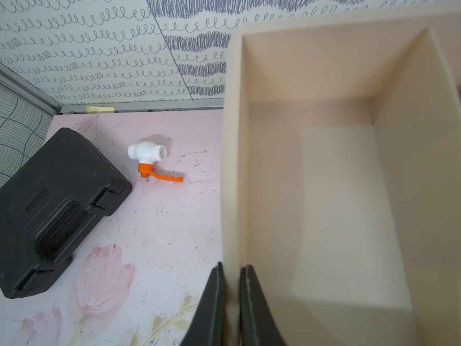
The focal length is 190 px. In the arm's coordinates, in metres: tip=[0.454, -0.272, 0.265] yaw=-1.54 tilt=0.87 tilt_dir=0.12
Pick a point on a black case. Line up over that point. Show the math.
Black case: at (49, 206)
Where the gripper would land: (232, 278)
Gap right in the image ≈ -0.341 m
Gap up in the image ≈ 0.083 m
Image right, in the arm's axes = (cos(yaw), sin(yaw)) = (cos(-1.54), sin(-1.54)) = (0.031, -1.000)
Image up, in the arm's axes = (-sin(yaw), cos(yaw)) = (1.000, 0.031)
Move = gap right × image right + gap up × image up = -0.341 × (0.031, -1.000) + 0.083 × (1.000, 0.031) = (0.072, 0.344) m
New position = tip + move = (0.454, -0.272) + (0.072, 0.344) = (0.526, 0.072) m
Distance to move = √(0.072² + 0.344²) = 0.351 m
Already lined up (within 0.02 m)? 0.351 ≥ 0.02, so no
